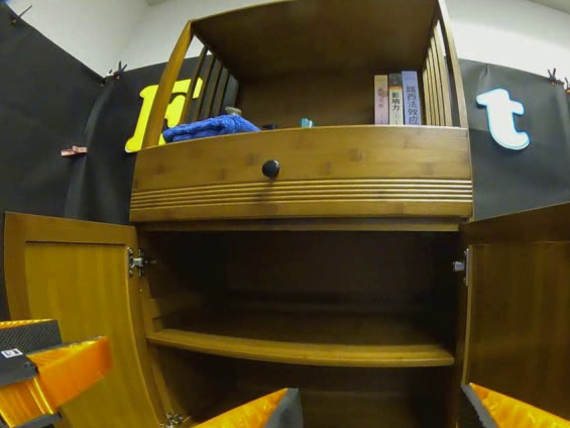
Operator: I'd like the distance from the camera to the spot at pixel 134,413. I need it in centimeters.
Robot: 42.9 cm
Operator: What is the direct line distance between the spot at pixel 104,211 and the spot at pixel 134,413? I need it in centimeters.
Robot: 87.3 cm
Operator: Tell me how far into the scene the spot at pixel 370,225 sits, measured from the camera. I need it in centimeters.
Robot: 43.9 cm
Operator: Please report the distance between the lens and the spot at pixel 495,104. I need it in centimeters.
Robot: 99.2 cm
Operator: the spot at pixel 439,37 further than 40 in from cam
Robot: no
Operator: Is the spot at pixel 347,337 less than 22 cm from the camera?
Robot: no
